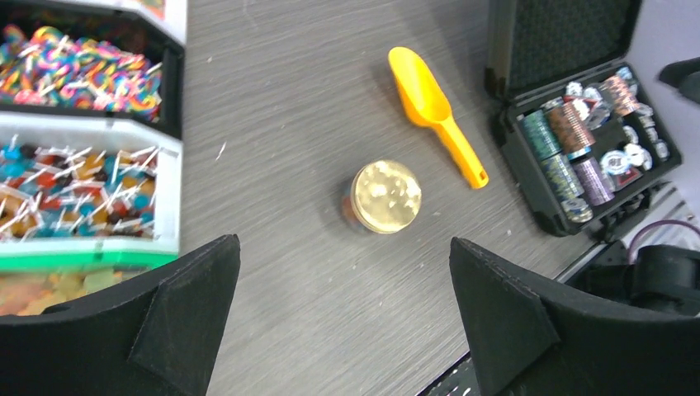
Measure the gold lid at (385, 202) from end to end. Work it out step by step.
Physical size ≈ 8.8 cm
Edges: (385, 159), (385, 233)
Size in pixels = 233 - 159 = 74 px
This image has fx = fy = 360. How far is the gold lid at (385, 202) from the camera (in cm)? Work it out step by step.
Depth = focal length × physical size / size in pixels = 360 × 8.8 / 74 = 42.8 cm
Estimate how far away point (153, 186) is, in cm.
38.4
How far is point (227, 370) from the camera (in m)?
0.38
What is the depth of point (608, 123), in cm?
58.2
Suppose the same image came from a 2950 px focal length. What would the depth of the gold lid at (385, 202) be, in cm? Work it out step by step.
Depth = focal length × physical size / size in pixels = 2950 × 8.8 / 74 = 350.8 cm
